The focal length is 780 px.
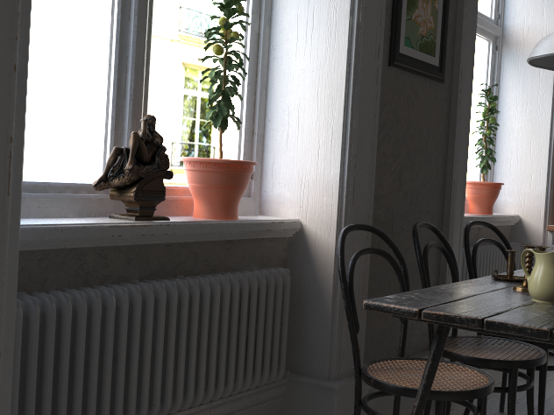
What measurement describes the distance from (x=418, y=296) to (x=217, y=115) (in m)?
0.94

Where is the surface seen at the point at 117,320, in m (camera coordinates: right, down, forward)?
(-0.45, 0.32, 2.25)

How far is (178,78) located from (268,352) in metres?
5.37

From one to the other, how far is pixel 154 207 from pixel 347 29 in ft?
3.30

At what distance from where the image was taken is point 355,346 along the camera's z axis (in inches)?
100

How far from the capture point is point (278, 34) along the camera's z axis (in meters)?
3.05

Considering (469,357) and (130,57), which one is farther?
(469,357)

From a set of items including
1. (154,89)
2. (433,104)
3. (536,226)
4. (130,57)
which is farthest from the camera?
(154,89)

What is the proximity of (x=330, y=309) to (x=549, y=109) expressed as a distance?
2.71 metres

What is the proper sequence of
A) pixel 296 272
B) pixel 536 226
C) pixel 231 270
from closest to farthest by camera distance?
pixel 231 270 < pixel 296 272 < pixel 536 226

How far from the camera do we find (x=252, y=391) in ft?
9.28

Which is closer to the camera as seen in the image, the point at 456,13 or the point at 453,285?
the point at 453,285

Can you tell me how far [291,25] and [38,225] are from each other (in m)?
1.39

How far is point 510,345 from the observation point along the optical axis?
308 cm

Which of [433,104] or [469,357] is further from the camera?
[433,104]

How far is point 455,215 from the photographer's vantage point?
370cm

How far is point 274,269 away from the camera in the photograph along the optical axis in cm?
284

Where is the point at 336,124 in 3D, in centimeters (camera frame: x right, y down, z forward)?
(22, -31, 289)

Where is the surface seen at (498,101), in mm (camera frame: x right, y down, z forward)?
(1477, -706, 5087)

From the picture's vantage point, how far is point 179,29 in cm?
772

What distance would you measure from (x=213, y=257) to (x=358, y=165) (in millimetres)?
668

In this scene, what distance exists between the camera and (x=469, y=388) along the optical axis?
239 cm

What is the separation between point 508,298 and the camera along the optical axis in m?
2.40
